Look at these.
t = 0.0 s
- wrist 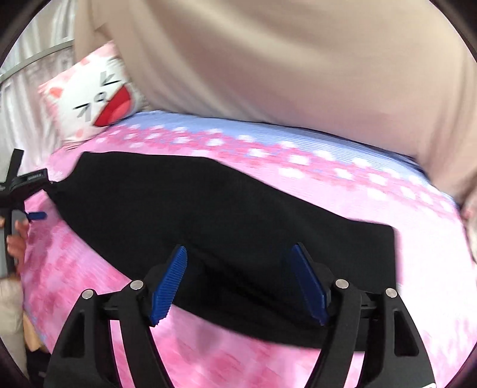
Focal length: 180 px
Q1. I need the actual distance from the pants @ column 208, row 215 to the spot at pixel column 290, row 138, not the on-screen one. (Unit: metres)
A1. approx. 0.325 meters

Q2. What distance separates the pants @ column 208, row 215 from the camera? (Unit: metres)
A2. approx. 0.240 meters

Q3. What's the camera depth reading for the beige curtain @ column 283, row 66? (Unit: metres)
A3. approx. 0.294 meters

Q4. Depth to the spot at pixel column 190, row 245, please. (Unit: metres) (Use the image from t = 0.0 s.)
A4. approx. 0.206 meters

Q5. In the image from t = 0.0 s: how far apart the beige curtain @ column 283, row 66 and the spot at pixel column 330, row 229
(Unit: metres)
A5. approx. 0.321 meters

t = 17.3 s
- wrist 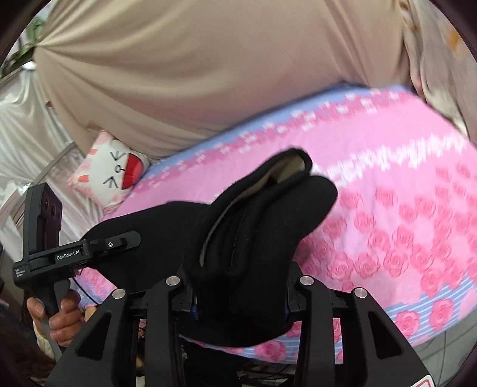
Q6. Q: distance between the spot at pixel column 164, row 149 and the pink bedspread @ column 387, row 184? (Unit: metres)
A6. approx. 0.827 meters

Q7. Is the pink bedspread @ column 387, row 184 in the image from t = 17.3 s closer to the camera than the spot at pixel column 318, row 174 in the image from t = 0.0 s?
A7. yes

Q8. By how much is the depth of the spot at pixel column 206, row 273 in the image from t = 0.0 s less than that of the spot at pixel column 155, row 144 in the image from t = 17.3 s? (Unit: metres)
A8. 0.566 meters

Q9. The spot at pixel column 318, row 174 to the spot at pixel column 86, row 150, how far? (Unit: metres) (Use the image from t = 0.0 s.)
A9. approx. 0.651 meters

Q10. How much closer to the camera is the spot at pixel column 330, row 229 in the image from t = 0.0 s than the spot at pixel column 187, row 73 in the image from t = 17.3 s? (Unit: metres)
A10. 0.202 meters

